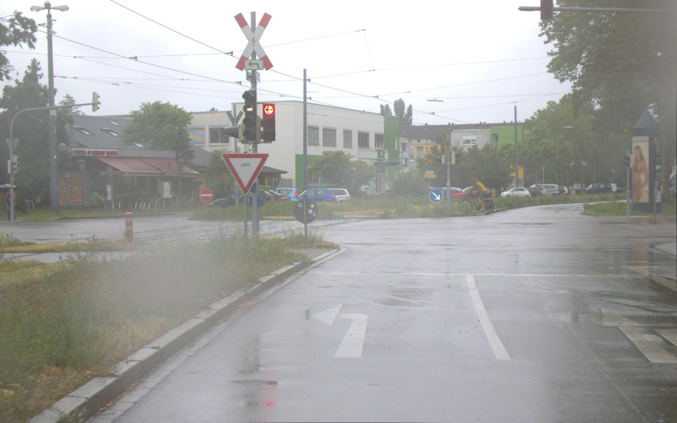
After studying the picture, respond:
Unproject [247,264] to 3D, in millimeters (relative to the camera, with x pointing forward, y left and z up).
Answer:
(17323, 1270, -816)

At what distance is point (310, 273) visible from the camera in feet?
69.1

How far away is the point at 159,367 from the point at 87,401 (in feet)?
7.12

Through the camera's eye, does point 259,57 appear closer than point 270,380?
No

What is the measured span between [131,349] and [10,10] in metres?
3.06

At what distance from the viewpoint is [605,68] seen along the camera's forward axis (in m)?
66.5

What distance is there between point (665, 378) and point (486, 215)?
148ft

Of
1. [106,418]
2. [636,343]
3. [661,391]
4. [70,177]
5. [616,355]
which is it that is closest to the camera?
[106,418]

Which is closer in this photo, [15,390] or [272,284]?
[15,390]

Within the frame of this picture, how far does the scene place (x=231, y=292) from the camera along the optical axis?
52.2ft

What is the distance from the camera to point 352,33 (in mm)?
20961

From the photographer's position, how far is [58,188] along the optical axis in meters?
71.7

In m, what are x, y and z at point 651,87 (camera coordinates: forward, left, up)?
(65.10, -16.99, 6.39)

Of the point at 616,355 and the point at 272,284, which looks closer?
the point at 616,355

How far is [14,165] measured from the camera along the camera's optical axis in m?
69.6

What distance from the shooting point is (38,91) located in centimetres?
6815

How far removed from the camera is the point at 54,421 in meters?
7.27

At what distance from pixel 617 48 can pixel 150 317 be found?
183ft

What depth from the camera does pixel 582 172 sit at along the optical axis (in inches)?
1052

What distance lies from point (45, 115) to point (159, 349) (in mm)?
60782

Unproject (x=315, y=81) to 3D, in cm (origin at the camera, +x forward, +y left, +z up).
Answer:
(2622, 45, 270)

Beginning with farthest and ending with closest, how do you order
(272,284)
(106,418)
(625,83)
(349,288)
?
(625,83), (349,288), (272,284), (106,418)

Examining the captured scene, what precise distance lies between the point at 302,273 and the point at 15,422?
13.7m
